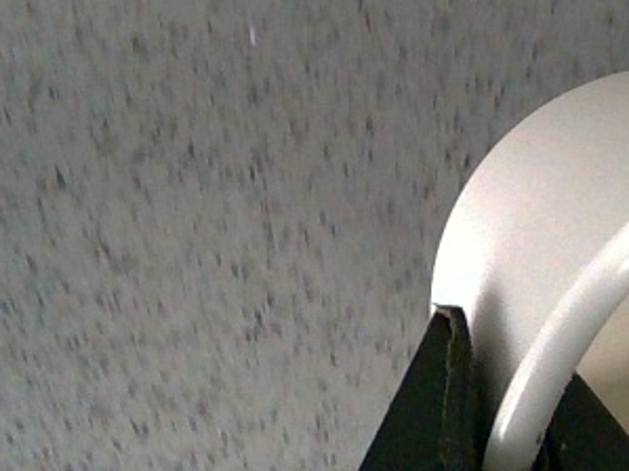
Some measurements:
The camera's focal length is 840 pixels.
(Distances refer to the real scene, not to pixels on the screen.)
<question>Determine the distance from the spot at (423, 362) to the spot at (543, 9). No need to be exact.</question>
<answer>141 mm.</answer>
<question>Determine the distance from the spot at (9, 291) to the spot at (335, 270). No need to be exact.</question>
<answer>83 mm.</answer>
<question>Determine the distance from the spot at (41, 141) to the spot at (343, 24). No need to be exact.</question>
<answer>82 mm.</answer>
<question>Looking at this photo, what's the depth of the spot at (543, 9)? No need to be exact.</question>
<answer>202 mm.</answer>
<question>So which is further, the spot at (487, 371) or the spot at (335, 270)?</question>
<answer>The spot at (335, 270).</answer>
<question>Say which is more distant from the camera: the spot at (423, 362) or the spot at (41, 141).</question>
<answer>The spot at (41, 141).</answer>
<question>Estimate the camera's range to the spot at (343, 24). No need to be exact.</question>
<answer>208 mm.</answer>
